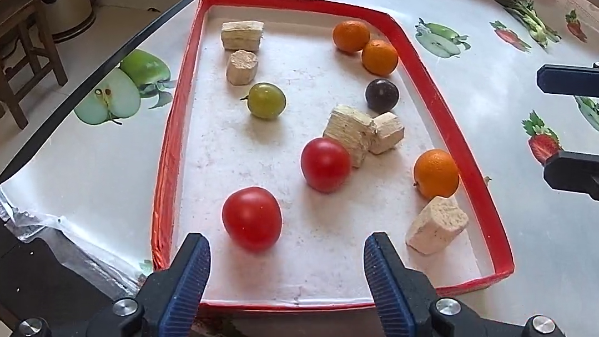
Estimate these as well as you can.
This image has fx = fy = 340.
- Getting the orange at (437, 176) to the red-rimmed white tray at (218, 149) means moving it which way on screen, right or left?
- left
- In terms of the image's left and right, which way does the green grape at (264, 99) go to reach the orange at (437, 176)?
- right
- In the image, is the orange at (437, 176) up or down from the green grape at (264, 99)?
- down
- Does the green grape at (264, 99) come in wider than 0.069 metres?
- no
